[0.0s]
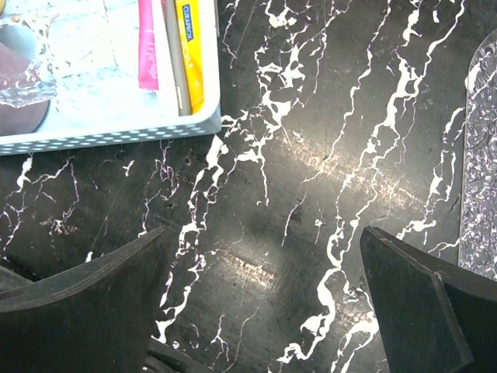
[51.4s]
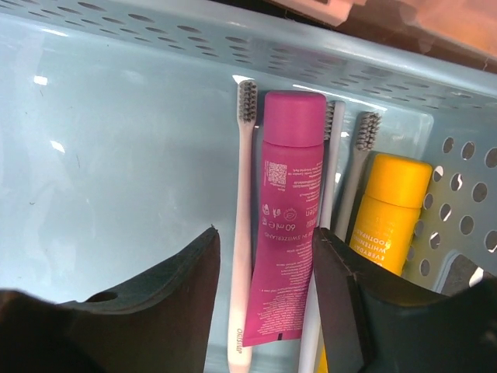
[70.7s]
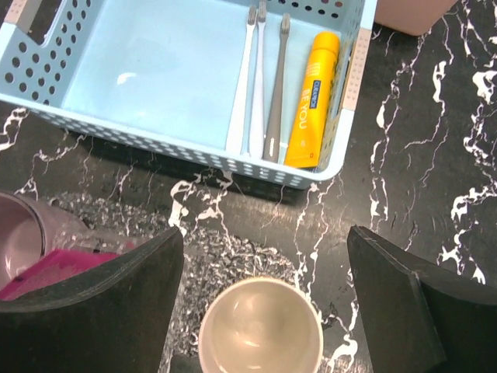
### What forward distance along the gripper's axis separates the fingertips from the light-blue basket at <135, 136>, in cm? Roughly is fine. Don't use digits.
twelve centimetres

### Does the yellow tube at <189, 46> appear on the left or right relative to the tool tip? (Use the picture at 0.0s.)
left

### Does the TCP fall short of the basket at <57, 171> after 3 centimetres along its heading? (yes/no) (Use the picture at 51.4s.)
yes

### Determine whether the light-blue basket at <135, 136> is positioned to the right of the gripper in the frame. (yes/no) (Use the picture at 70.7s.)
no

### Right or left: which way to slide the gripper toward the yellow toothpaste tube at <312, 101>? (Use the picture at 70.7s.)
right

